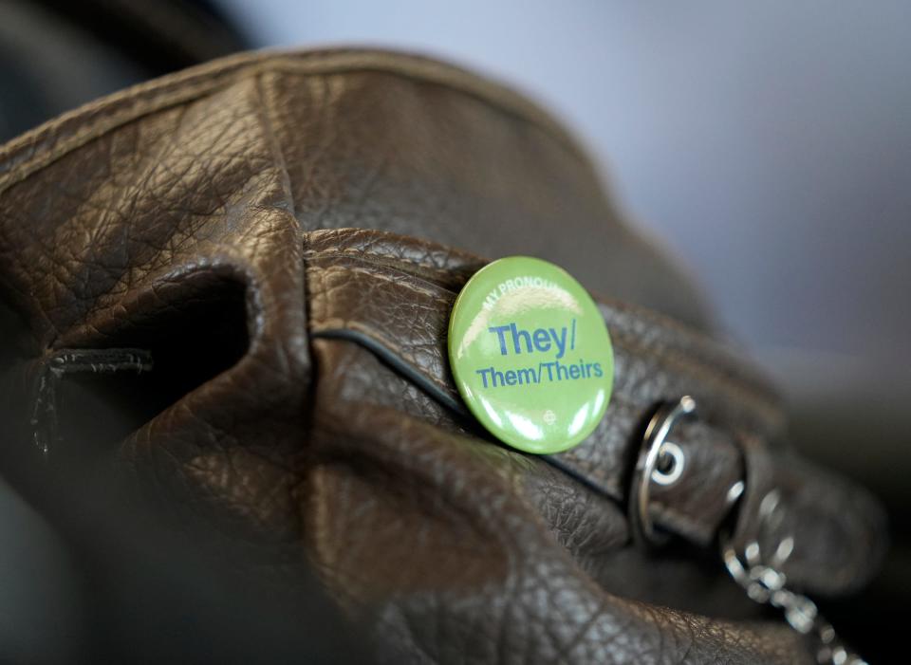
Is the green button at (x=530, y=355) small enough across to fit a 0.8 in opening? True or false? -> false
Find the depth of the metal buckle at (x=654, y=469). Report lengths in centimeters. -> about 24.0 cm
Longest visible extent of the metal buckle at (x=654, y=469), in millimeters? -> about 29 mm
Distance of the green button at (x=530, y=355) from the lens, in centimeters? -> about 22.3 cm
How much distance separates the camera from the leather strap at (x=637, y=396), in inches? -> about 9.5 in
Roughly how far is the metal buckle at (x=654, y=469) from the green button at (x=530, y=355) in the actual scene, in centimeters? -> about 3.7 cm
